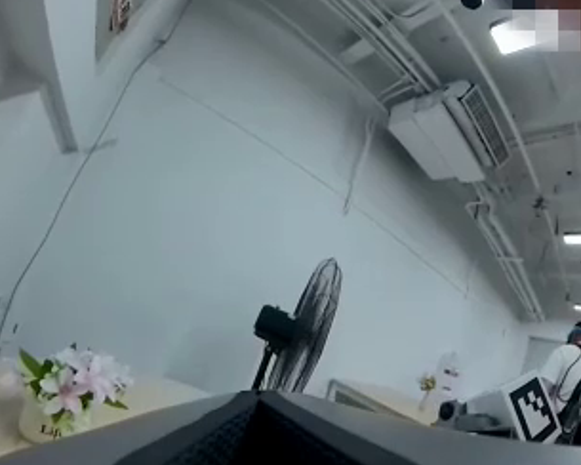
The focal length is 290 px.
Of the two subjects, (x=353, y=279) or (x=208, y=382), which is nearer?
(x=208, y=382)

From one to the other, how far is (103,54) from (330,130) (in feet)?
6.21

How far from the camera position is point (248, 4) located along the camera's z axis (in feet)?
6.62

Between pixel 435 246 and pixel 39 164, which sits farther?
pixel 435 246

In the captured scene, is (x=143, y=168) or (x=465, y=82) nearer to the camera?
(x=143, y=168)

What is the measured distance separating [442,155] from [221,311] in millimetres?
2519

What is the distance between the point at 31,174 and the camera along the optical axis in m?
0.89

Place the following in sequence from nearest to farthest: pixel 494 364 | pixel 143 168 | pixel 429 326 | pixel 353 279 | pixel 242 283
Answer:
pixel 143 168 < pixel 242 283 < pixel 353 279 < pixel 429 326 < pixel 494 364

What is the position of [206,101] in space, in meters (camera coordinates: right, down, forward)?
(-0.551, -0.906, 1.827)

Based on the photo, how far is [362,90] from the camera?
8.563 ft

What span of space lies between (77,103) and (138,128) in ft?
2.22

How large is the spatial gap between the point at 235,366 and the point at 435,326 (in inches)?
101.09

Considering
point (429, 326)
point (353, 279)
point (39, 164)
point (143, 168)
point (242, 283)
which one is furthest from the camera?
point (429, 326)

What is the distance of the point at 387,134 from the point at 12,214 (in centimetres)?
310.1

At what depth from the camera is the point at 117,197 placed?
1.47 meters

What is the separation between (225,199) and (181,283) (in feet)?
2.06

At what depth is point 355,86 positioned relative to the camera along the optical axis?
2609 mm

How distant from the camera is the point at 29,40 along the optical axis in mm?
486

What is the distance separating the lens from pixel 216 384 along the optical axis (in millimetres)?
1759

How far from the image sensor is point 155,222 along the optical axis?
160.6 centimetres

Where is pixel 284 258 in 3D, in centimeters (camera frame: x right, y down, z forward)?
(-4.0, 19.1, 213.1)

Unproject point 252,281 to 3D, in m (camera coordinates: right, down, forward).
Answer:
(-0.262, 0.340, 1.967)

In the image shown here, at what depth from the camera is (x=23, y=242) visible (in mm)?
1049
